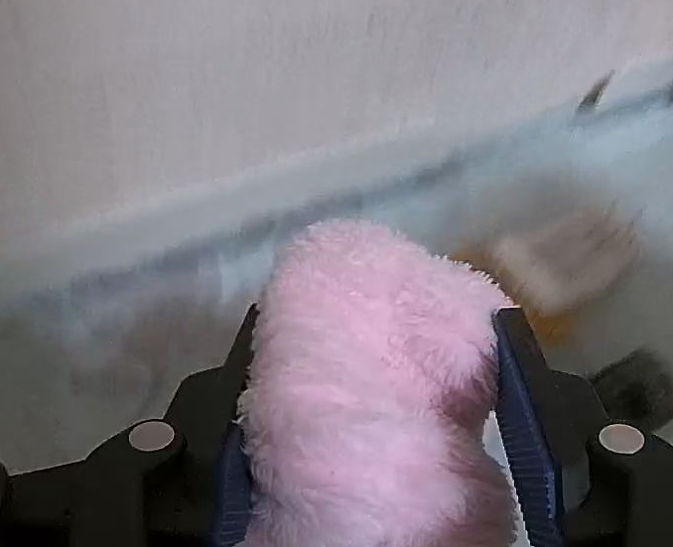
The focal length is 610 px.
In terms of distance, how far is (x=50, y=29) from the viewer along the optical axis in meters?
0.192

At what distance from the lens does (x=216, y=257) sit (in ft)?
0.937

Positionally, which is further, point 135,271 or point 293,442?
point 135,271

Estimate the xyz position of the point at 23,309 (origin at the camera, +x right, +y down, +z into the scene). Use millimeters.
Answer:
(-149, 21, 265)

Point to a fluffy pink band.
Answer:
(373, 426)

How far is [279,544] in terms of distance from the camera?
9.0 cm

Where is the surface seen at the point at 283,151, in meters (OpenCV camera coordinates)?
(-0.026, -0.059, 0.296)

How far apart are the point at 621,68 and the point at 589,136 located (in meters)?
0.053

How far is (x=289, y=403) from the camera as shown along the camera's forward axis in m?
0.096

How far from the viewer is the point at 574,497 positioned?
7.5cm

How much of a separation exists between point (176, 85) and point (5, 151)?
0.080 m

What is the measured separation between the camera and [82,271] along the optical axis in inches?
10.91

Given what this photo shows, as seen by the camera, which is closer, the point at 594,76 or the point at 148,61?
the point at 148,61

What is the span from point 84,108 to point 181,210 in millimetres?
77

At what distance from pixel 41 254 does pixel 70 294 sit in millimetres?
26

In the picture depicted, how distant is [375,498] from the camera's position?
0.289 feet

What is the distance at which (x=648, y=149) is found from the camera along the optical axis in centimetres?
32.9

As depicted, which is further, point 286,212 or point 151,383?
point 286,212
